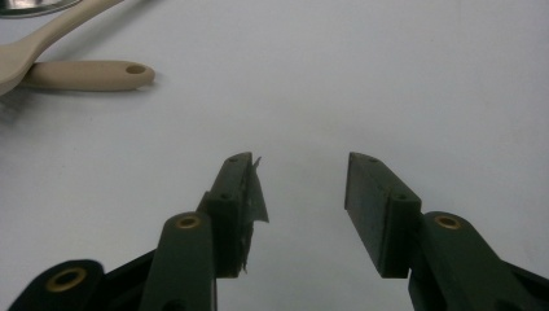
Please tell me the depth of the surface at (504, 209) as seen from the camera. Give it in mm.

roughly 171 mm

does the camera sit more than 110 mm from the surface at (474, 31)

yes

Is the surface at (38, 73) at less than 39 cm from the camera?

yes

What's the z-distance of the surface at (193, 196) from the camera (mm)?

roughly 176 mm

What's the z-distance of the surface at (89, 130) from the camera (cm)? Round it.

roughly 20 cm

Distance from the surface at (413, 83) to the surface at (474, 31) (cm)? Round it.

roughly 9 cm

